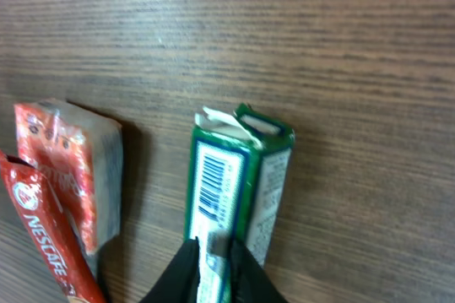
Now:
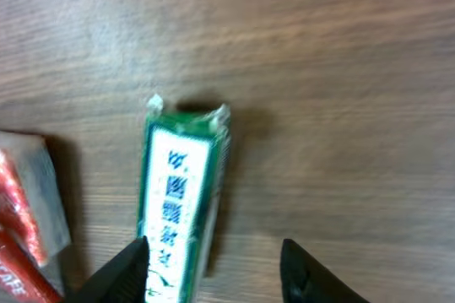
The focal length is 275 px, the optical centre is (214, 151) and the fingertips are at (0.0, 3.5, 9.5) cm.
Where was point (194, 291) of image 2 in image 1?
out of view
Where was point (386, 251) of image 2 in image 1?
out of view
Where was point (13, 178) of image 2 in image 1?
[87, 163]
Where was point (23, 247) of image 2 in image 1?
[75, 232]
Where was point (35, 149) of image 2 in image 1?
[112, 136]
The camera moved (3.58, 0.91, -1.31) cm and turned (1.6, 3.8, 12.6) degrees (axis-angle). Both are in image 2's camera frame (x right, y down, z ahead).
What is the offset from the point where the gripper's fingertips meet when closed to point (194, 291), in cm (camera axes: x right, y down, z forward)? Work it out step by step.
Match in image 1: out of view, so can't triangulate
Depth by eye ~ 13.0 cm
Right of the camera = (x - centre x) * depth / focal length = (194 - 214) * 13.0 / 275 = -0.9 cm
Down from the camera = (y - centre y) * depth / focal length = (291 - 151) * 13.0 / 275 = 6.6 cm
Offset = (right, down, depth) - fingertips = (-0.9, 6.6, 13.0) - (0.0, 3.5, 9.5) = (-0.9, 3.1, 3.5) cm
Would the fingertips close on that exact spot? no
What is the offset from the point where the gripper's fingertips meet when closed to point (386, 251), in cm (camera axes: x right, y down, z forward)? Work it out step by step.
Match in image 1: out of view, so can't triangulate
Depth by eye ~ 11.9 cm
Right of the camera = (x - centre x) * depth / focal length = (386 - 214) * 11.9 / 275 = 7.4 cm
Down from the camera = (y - centre y) * depth / focal length = (251 - 151) * 11.9 / 275 = 4.3 cm
Offset = (right, down, depth) - fingertips = (7.4, 4.3, 11.9) - (0.0, 3.5, 9.5) = (7.4, 0.8, 2.4) cm
Would the fingertips close on that exact spot? no
